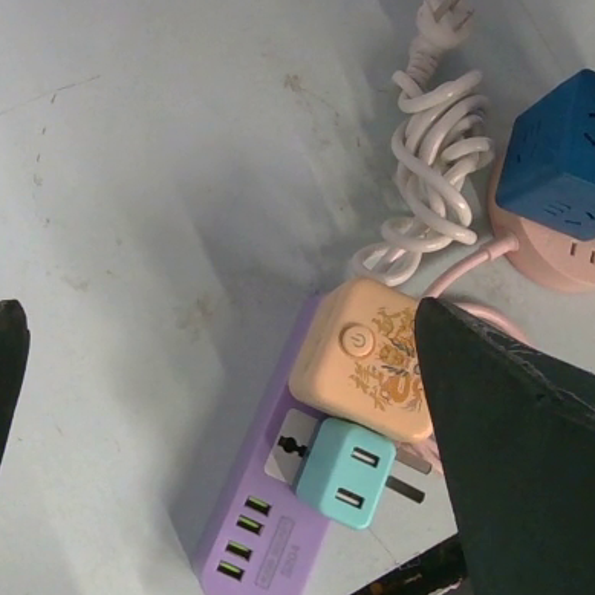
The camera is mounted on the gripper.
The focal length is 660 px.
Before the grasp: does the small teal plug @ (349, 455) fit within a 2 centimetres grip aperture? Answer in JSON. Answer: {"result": false}
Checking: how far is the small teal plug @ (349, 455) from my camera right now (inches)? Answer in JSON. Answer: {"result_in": 10.9}
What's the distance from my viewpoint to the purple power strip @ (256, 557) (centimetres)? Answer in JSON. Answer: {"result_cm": 30.7}
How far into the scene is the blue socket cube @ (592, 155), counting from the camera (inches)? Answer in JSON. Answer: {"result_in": 12.0}
